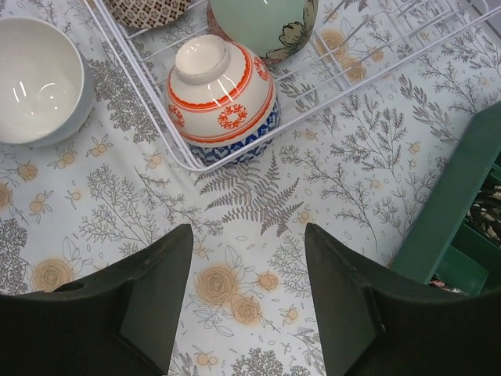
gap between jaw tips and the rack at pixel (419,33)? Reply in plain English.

My estimate: 39.2 centimetres.

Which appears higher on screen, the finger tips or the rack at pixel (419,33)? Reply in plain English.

In the shot, the rack at pixel (419,33) appears higher than the finger tips.

